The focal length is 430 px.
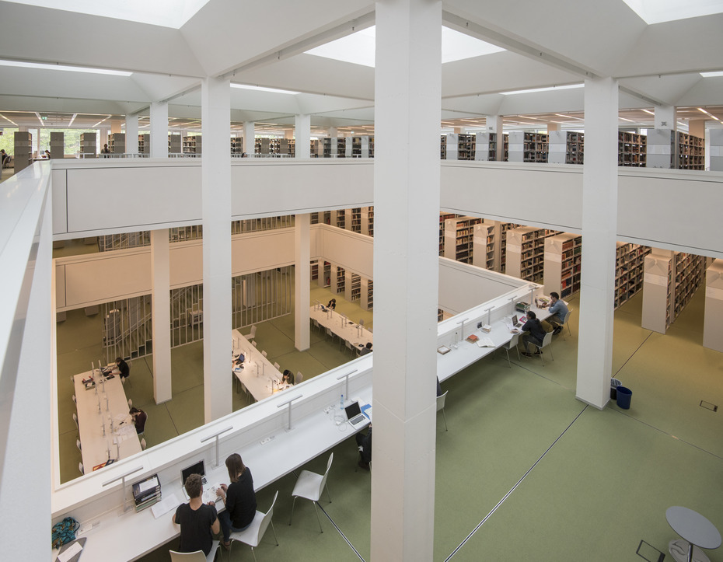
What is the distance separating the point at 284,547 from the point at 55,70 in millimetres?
8976

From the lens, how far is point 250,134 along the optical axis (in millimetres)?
14156

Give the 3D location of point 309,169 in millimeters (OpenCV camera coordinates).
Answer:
(-1076, -2315, 8898)

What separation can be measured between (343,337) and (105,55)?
731cm

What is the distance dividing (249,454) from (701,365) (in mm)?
8022

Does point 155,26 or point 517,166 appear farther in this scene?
point 517,166

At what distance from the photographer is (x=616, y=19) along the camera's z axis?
4.59 meters

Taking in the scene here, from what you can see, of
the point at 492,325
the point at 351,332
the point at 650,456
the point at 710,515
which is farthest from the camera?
the point at 351,332

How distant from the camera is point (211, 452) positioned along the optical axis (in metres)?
4.57

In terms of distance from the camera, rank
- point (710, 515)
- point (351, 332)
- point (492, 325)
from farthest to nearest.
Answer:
point (351, 332), point (492, 325), point (710, 515)

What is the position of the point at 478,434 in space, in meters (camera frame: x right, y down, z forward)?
(1.59, 2.10, 5.82)

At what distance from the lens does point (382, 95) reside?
314cm

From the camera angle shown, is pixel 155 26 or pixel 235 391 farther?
pixel 235 391

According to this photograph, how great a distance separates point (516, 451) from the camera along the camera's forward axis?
18.1 ft

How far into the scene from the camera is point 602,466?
525 centimetres

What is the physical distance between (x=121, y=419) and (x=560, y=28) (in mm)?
8122

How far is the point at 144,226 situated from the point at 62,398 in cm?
472

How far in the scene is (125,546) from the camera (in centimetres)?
358

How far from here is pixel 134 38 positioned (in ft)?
17.0

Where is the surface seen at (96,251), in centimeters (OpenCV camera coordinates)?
(-868, -97, 1398)

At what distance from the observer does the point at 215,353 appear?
20.5 ft

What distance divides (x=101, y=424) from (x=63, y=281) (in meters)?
3.87

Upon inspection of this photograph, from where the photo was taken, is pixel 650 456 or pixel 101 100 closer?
pixel 650 456
